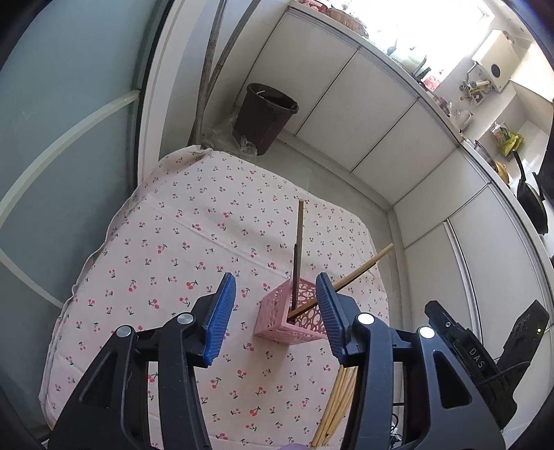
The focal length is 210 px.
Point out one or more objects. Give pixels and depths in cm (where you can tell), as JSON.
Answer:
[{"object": "pink perforated basket", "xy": [294, 317], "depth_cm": 28.9}, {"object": "cherry-print cloth", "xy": [194, 242], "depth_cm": 33.7}, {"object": "glass door", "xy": [52, 121]}]

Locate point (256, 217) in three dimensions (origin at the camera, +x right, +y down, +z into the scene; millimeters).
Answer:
(-42, -17, 425)

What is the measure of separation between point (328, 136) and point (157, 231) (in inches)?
41.43

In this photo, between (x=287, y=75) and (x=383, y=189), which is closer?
(x=287, y=75)

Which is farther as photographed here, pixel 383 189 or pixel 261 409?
pixel 383 189

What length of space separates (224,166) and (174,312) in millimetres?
341

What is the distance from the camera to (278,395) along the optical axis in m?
0.251

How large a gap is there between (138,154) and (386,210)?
4.831 feet

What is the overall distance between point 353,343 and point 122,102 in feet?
1.055

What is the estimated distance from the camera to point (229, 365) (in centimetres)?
25.1

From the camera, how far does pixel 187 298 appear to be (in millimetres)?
280

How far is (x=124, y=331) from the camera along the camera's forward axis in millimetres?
61

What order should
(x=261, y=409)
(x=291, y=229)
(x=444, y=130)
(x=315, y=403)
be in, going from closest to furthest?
(x=261, y=409) < (x=315, y=403) < (x=291, y=229) < (x=444, y=130)

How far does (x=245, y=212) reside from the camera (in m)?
0.421

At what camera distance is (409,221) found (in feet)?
3.616

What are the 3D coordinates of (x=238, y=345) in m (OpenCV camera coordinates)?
(-0.057, 0.175, 0.276)

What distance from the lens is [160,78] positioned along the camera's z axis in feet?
0.710

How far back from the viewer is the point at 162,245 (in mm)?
305
